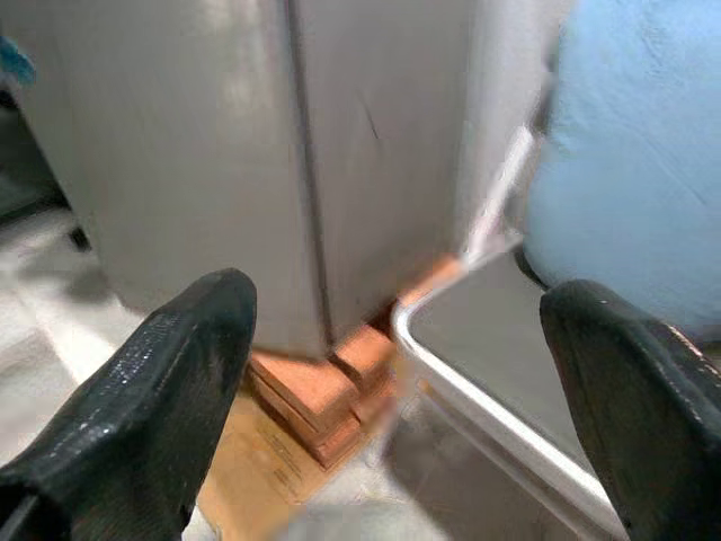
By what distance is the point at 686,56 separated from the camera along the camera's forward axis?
484 millimetres

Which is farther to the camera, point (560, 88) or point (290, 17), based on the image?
point (560, 88)

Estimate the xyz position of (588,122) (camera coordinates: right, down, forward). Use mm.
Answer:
(278, -181, 557)

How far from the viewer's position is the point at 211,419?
0.08 metres

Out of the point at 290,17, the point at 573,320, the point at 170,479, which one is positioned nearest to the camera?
the point at 170,479

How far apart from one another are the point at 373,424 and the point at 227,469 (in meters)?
0.29

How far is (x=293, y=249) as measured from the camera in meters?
0.63

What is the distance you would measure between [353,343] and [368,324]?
52mm

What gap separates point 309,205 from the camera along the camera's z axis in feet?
1.97

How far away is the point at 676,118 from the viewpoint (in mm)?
492

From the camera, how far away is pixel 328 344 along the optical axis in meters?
0.79

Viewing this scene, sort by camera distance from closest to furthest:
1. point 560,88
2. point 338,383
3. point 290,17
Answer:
point 290,17
point 560,88
point 338,383

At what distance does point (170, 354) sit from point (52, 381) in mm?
1190

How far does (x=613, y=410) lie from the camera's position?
0.249ft

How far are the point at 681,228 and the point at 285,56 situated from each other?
0.47m

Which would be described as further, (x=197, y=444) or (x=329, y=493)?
(x=329, y=493)

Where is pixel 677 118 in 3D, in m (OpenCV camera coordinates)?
(0.342, -0.163, 0.491)

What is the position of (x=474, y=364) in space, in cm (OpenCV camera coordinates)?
(13.4, 11.4, 54.2)

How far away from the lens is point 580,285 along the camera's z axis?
9.3 centimetres

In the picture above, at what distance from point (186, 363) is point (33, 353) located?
1292 millimetres

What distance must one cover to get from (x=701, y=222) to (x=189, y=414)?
0.57 meters

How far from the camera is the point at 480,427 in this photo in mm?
521

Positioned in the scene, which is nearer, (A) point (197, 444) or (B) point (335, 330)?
(A) point (197, 444)
